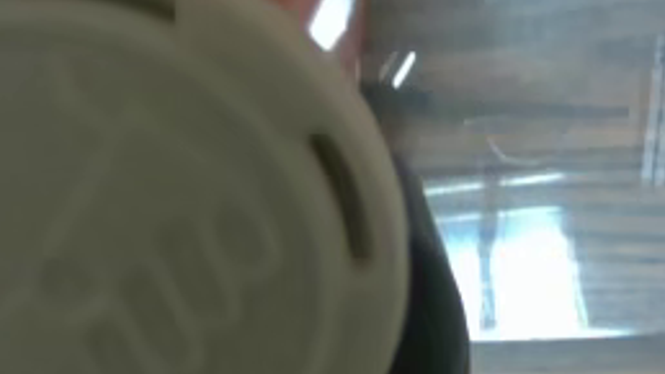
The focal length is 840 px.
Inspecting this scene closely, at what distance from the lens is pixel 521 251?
199mm

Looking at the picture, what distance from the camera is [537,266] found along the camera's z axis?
0.200 m

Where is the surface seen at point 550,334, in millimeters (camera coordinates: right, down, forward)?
(54, 37, 207)

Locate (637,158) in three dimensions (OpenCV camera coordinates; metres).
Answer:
(0.069, -0.006, 0.190)

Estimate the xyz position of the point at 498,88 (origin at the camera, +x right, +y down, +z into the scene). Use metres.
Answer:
(0.036, -0.021, 0.184)

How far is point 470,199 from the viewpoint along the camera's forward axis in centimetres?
19.4

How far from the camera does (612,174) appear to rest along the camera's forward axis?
191 mm

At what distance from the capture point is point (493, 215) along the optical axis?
0.196m

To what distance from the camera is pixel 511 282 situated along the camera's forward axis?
0.662 feet

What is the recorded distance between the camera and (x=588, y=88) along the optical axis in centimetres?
18.4

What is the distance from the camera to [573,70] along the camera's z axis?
0.183 meters

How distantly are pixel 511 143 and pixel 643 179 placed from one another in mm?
32

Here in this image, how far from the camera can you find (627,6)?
0.177 m
